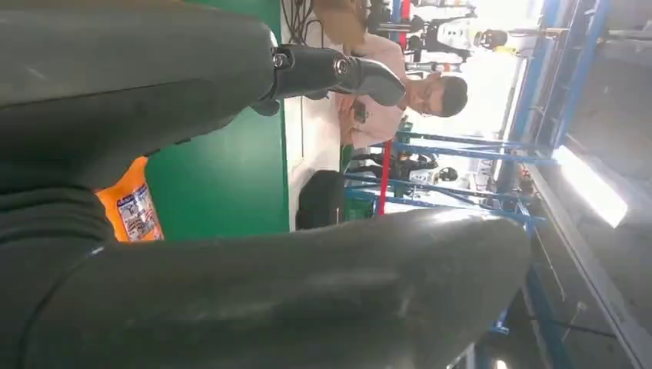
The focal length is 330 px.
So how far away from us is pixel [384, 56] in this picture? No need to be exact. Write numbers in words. One hundred fifty centimetres.
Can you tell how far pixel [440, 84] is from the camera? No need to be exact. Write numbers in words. One hundred thirty-three centimetres.
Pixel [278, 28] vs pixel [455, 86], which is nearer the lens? Pixel [278, 28].
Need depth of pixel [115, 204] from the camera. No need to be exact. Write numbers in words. Thirty-three centimetres.
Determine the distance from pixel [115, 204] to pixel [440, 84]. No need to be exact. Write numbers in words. One hundred twenty-eight centimetres.
